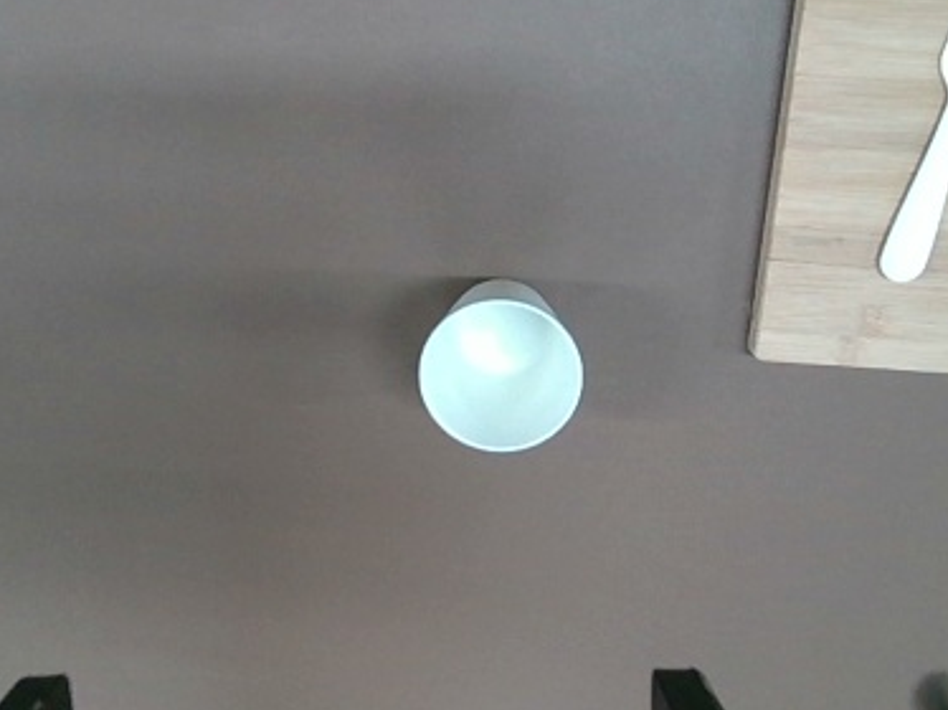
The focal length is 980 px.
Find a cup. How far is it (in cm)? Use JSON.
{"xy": [503, 368], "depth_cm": 51.7}
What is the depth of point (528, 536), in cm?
57.5
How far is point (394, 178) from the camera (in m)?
0.523
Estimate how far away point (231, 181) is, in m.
0.529
